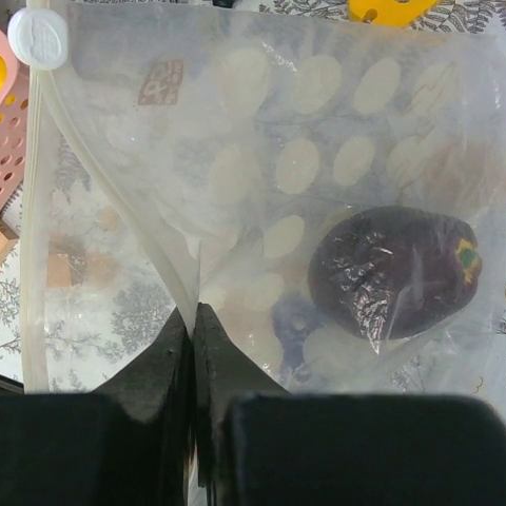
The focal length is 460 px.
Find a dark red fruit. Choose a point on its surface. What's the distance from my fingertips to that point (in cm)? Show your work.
Where the fingertips would meet: pixel (193, 314), depth ≈ 14.9 cm
Dark red fruit: pixel (394, 264), depth ≈ 28.8 cm
Forward = object depth - fingertip depth = 28.8 - 14.9 = 13.9 cm
Right of the fingertips ≈ 12.7 cm
Down from the fingertips ≈ -1.5 cm
Total distance = √(forward² + right² + down²) = √(13.9² + 12.7² + (-1.5)²) = 18.9 cm
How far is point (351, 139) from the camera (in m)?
0.284
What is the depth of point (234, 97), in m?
0.299
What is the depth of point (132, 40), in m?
0.300
